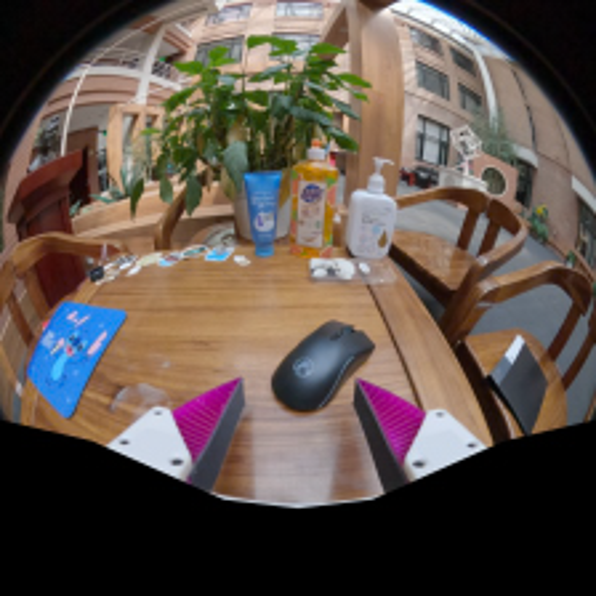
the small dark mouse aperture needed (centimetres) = 5
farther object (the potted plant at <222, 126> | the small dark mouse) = potted plant
